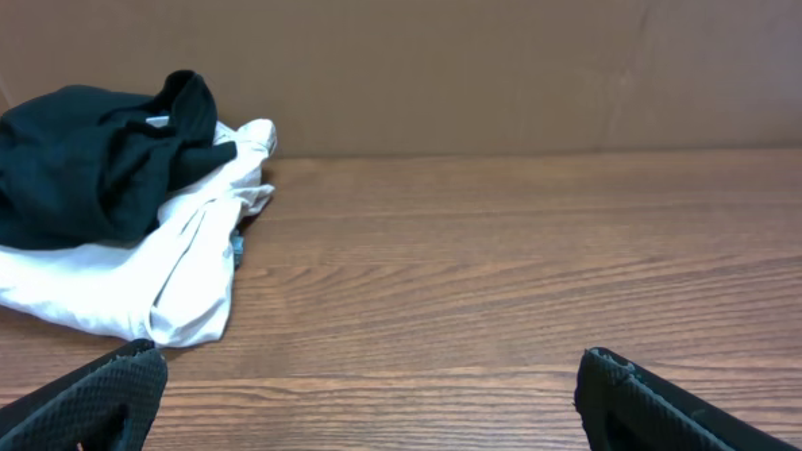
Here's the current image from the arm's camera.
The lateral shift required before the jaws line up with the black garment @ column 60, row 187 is 218 millimeters left.
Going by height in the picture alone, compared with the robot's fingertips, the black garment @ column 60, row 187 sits higher.
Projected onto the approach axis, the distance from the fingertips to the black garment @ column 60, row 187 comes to 209 millimeters.
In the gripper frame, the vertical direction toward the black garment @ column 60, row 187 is down.
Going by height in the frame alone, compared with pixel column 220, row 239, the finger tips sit lower.
